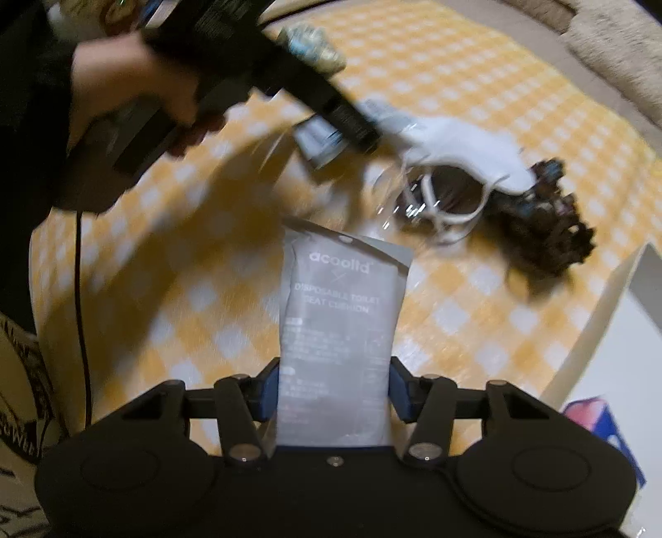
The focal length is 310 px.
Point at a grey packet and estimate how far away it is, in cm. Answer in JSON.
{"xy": [339, 322], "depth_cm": 11.5}
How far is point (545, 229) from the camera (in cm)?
16.1
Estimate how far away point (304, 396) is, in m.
0.110
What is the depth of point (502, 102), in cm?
27.2
